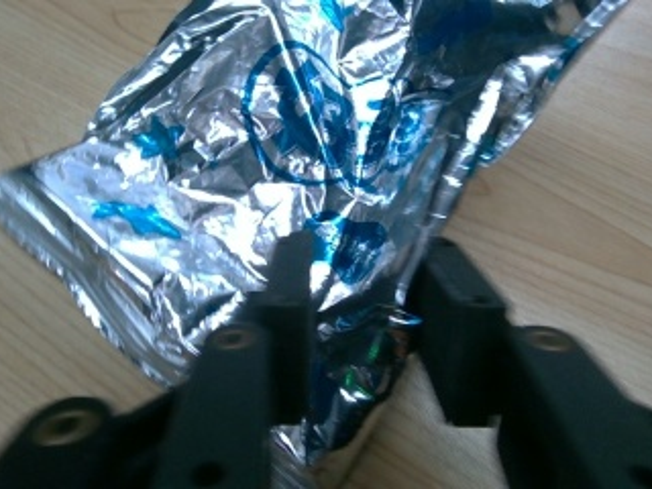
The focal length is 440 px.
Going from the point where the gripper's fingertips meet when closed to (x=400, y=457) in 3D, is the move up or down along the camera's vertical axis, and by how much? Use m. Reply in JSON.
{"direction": "down", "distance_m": 0.042}

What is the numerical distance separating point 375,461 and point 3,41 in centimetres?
16.4

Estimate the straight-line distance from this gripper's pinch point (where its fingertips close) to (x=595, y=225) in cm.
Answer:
6.8

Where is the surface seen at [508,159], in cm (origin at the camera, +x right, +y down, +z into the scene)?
(5.3, -2.4, 12.8)

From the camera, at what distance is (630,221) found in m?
0.123

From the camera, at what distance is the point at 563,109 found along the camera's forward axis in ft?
0.442

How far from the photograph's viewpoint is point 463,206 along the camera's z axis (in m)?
0.122

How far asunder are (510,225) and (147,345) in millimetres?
95

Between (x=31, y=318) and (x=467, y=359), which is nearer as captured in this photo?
(x=467, y=359)

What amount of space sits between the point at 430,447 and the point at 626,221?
0.270ft

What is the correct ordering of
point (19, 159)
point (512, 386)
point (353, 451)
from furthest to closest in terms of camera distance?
point (19, 159)
point (353, 451)
point (512, 386)

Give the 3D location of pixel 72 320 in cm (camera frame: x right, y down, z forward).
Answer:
(-6.3, 1.9, 10.9)

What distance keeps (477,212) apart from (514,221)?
0.033 feet

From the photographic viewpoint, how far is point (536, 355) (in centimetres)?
6.4

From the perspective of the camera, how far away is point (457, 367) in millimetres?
72

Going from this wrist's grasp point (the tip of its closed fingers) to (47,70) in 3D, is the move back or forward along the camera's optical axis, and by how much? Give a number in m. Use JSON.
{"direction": "forward", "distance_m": 0.022}

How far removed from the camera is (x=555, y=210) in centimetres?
12.3

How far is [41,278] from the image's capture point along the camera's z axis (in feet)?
0.368

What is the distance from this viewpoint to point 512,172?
0.416ft

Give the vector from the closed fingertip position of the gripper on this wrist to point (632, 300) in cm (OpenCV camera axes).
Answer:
(7.2, 0.8, 0.2)

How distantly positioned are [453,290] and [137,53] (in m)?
0.122

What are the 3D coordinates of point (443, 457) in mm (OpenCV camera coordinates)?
(27, 49, 101)

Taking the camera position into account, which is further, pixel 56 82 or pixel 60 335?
pixel 56 82

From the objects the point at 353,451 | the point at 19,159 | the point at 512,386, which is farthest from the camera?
the point at 19,159

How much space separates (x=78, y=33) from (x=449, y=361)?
14.7 centimetres

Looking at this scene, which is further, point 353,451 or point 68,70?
point 68,70

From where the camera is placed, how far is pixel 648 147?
0.131m
